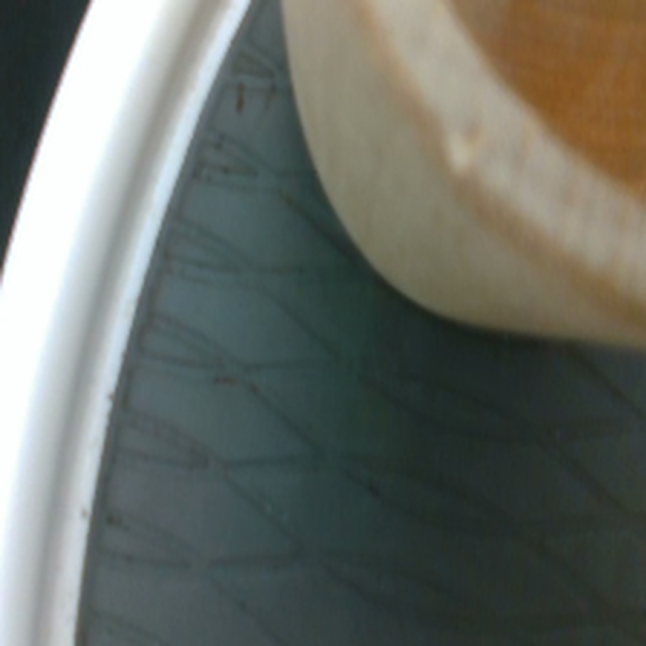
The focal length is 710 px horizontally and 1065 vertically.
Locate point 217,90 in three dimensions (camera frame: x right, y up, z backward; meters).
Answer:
(-0.017, 0.023, -0.105)

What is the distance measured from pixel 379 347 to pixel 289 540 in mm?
23

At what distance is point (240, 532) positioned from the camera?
0.10m

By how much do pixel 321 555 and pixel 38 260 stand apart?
4.8 centimetres

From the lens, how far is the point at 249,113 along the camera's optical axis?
0.347ft

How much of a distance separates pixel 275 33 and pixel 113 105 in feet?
0.08

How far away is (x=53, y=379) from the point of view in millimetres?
97

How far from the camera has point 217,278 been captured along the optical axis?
0.11 metres

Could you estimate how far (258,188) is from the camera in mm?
106

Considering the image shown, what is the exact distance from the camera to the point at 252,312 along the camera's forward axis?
0.347 feet

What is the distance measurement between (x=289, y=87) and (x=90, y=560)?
0.179 feet

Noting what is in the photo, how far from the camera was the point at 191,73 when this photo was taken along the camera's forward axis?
10.3 centimetres

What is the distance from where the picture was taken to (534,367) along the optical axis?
4.21 inches

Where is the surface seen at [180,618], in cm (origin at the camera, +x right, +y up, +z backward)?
(-2.2, -2.9, -10.5)

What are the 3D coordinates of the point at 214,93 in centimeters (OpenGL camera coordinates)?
(-1.8, 2.3, -10.5)

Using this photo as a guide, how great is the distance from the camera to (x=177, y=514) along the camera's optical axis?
105 mm

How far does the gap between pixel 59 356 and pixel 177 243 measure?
0.77 inches
